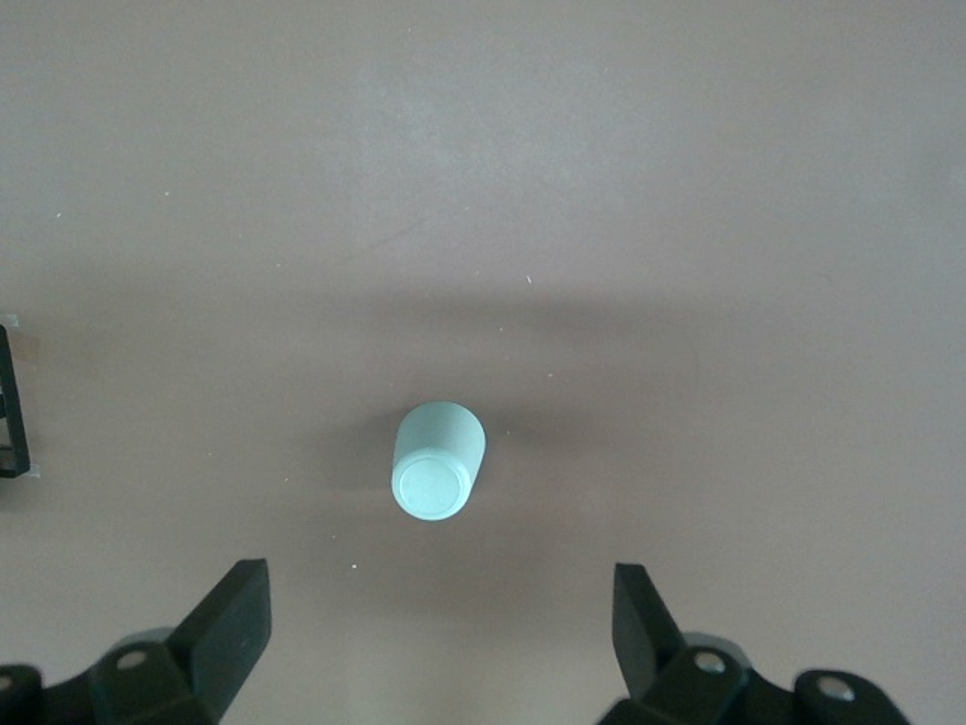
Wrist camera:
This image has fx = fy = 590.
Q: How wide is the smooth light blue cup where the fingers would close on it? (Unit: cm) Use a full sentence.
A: The smooth light blue cup measures 6.2 cm across.
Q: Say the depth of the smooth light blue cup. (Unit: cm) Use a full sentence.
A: The smooth light blue cup is at a depth of 42.7 cm.
